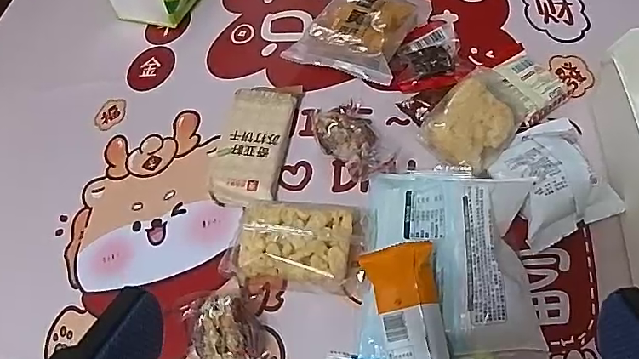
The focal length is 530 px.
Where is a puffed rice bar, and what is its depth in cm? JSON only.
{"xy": [297, 245], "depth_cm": 37.4}
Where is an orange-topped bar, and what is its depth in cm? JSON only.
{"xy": [403, 334], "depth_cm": 32.5}
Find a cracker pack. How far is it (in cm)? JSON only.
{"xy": [250, 147], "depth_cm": 44.1}
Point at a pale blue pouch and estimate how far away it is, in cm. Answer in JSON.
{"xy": [470, 249], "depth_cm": 35.8}
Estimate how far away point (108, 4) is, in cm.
59.0
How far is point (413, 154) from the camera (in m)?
0.450
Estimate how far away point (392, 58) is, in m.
0.498
